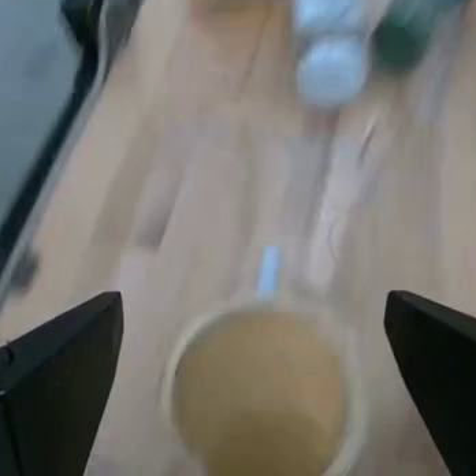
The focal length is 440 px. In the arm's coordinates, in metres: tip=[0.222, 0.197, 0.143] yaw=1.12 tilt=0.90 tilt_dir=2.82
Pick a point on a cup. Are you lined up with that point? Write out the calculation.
Cup: at (259, 386)
Spot straight below the gripper: (259, 338)
Error right in the image ~ -0.001 m
Error up in the image ~ -0.014 m
Image right, in the arm's axes = (cos(yaw), sin(yaw)) = (cos(1.12), sin(1.12)) = (0.436, 0.900)
Image up, in the arm's axes = (-sin(yaw), cos(yaw)) = (-0.900, 0.436)
Move = error right * image right + error up * image up = -0.001 * (0.436, 0.900) + (-0.014) * (-0.900, 0.436) = (0.012, -0.007) m
New position = tip + move = (0.222, 0.197) + (0.012, -0.007) = (0.234, 0.190) m
Distance to move = sqrt(0.012**2 + (-0.007)**2) = 0.014 m
Lined up (within 0.02 m)? 0.014 < 0.02, so yes
